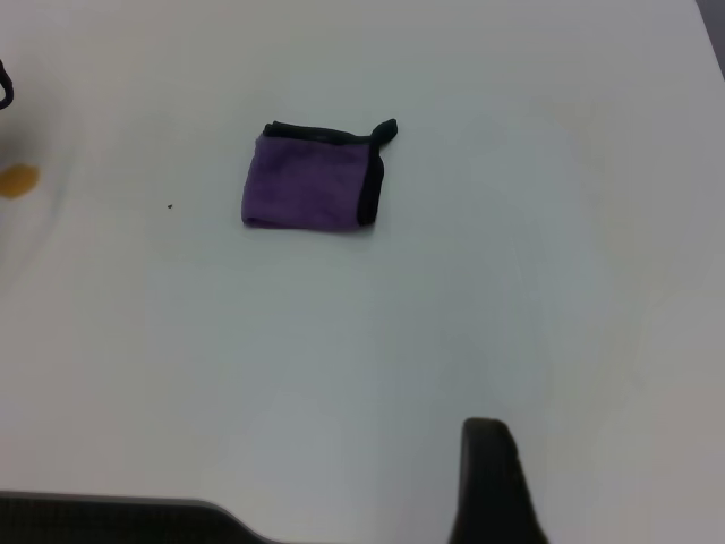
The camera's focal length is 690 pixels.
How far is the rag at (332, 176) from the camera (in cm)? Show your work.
Real size ≈ 11.5 cm
Opposite edges: (247, 176), (383, 176)
Size in the image = 383 − 247 = 136 px
Distance = focal length × real size ÷ size in the image = 690 × 11.5 ÷ 136 = 58.3 cm
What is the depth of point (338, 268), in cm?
54.6
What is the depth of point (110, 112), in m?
0.640
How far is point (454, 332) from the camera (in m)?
0.510
